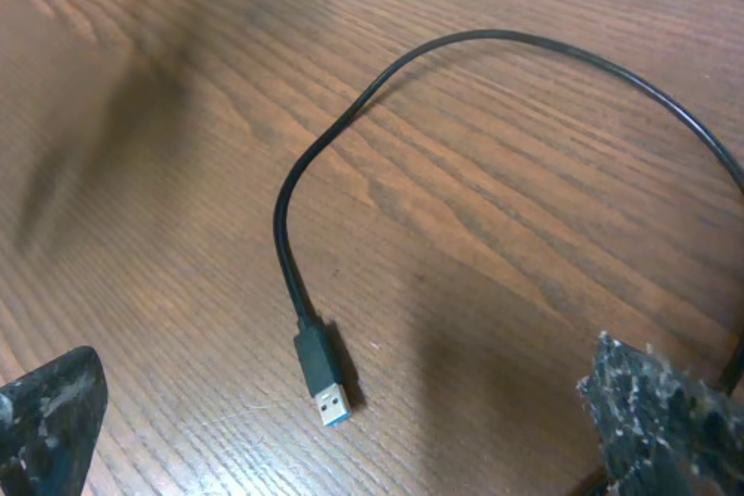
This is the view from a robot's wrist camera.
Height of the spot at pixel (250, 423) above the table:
0.000m.
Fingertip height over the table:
0.104m.
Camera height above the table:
0.202m.
